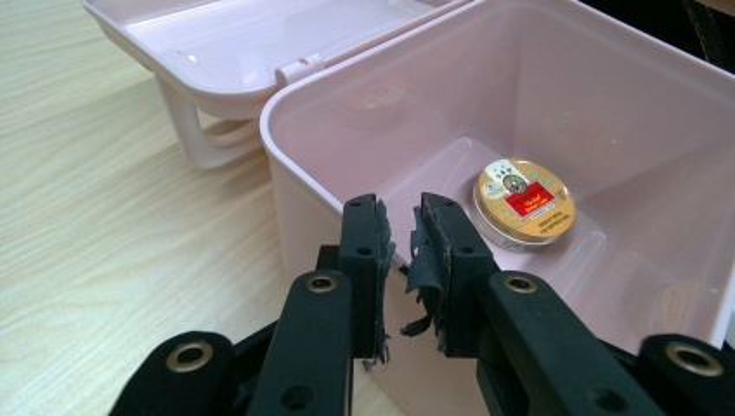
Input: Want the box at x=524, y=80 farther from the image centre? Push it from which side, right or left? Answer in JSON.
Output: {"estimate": "left"}
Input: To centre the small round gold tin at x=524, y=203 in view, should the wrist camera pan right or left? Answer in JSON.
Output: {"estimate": "right"}
